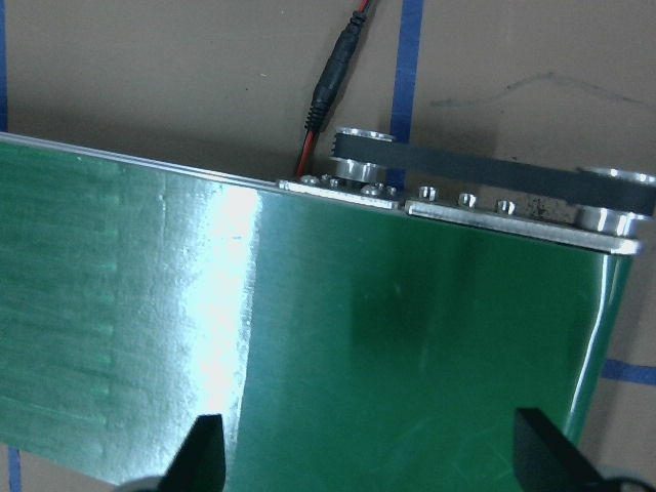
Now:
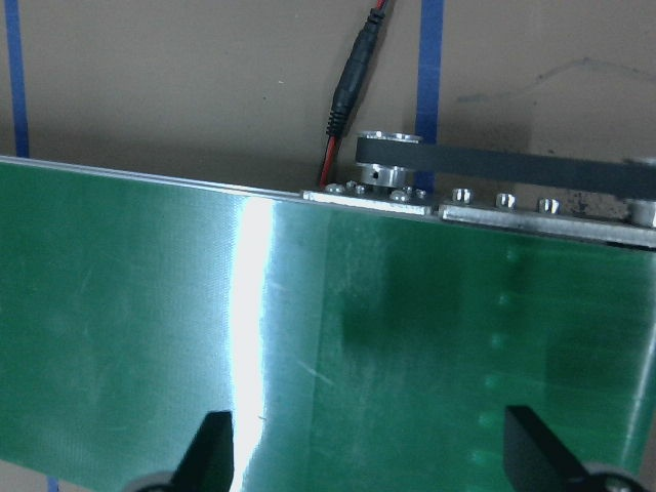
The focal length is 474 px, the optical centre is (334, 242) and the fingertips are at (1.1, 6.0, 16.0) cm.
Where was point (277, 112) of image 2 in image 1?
[258, 103]
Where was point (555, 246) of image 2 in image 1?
[509, 244]
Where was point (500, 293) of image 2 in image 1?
[459, 285]
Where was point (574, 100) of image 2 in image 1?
[538, 111]
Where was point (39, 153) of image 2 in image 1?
[16, 128]
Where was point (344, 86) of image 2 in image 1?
[325, 83]
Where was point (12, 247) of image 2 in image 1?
out of view
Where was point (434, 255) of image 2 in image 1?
[399, 247]
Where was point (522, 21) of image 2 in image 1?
[494, 33]
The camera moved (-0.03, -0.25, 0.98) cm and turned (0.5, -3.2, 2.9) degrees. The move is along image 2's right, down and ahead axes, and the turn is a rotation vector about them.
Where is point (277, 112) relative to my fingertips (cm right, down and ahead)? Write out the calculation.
Same point in image 1: (258, 103)
Lens distortion: small
With the camera's turn undone = (258, 103) rotated by (-0.5, 3.2, -2.9) degrees = (278, 112)
Disparity in x = 278 − 277 = 1 px, too small to triangulate
Depth ≈ 24.5 cm
Right of the camera = (x − centre x) × depth ÷ focal length = (277 − 334) × 24.5 ÷ 474 = -2.9 cm
Down from the camera = (y − centre y) × depth ÷ focal length = (112 − 242) × 24.5 ÷ 474 = -6.7 cm
From the fingertips = (right, down, depth) − fingertips = (-2.9, -6.7, 24.5) − (1.1, 6.0, 16.0) = (-4.0, -12.7, 8.5) cm
Between the fingers? no
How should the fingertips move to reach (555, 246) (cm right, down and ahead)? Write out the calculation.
Same point in image 1: (509, 244)
Lens distortion: small
With the camera's turn undone = (509, 244) rotated by (-0.5, 3.2, -2.9) degrees = (540, 238)
Disparity in x = 540 − 555 = -15 px
Pixels from centre = 540 − 334 = 206 px
Depth = (focal length × move right − pixels from centre × move ahead) ÷ disparity = (474 × (-0.03) − 206 × 0.98) ÷ (-15) = (-14.22 − 201.88) ÷ (-15) = -216.1 ÷ (-15) = 14.4 cm
Right of the camera = (x − centre x) × depth ÷ focal length = (555 − 334) × 14.4 ÷ 474 = 6.7 cm
Down from the camera = (y − centre y) × depth ÷ focal length = (246 − 242) × 14.4 ÷ 474 = 0.1 cm
From the fingertips = (right, down, depth) − fingertips = (6.7, 0.1, 14.4) − (1.1, 6.0, 16.0) = (5.6, -5.9, -1.6) cm
Between the fingers? no
